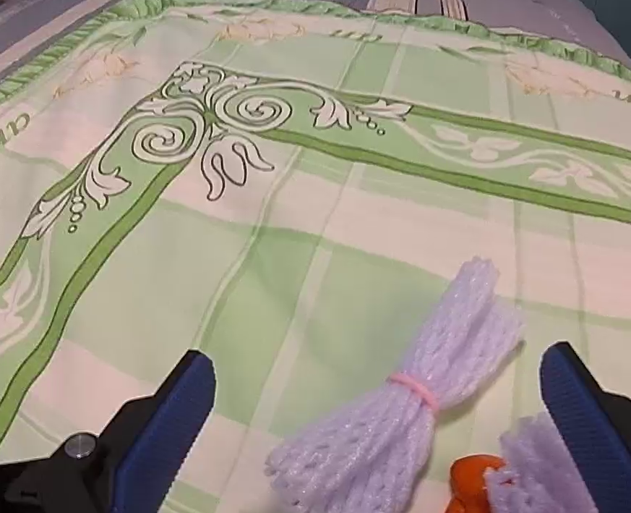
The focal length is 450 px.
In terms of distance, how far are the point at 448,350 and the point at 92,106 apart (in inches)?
15.57

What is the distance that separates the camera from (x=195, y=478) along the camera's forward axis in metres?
0.180

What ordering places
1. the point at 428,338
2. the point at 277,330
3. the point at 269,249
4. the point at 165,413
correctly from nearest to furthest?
the point at 165,413
the point at 428,338
the point at 277,330
the point at 269,249

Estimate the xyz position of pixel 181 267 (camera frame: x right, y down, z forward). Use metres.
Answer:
(-0.083, 0.007, 0.264)

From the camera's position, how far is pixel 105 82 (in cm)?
41.9

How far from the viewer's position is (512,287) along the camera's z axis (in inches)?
10.00

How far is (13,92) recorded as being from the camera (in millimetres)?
415

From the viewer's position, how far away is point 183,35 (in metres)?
0.500

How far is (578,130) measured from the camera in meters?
0.355

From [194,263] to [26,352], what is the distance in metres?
0.122

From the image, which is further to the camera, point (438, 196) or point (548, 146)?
point (548, 146)

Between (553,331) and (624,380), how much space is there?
5.5 cm

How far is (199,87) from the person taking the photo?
1.325 feet

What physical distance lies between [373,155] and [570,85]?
281mm

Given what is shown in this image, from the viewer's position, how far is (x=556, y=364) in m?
0.096

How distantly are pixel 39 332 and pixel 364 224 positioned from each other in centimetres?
21.9

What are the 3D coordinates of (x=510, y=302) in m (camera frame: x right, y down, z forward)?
(0.116, 0.028, 0.247)

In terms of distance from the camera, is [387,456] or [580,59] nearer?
[387,456]

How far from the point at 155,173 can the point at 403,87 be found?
0.246 metres

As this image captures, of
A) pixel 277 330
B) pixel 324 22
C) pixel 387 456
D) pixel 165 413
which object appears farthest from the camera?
pixel 324 22

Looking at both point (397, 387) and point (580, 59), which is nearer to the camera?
point (397, 387)

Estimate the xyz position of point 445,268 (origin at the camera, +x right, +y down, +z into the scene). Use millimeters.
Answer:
(79, 8, 264)

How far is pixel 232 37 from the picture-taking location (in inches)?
19.16
